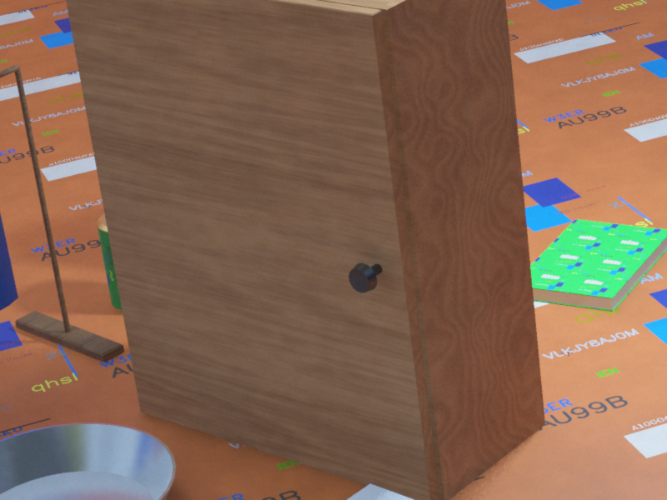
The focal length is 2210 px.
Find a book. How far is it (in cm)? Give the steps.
Position in the image: (596, 264)
Endpoints: (537, 258), (648, 271)
Apparent size = √((648 - 537)² + (271 - 258)²) = 112 px
Physical size ≈ 12.7 cm
Depth = focal length · physical size / apparent size = 2210 · 12.7 / 112 = 250.6 cm
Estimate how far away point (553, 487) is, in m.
2.105
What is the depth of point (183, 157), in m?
2.124
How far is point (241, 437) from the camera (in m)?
2.242
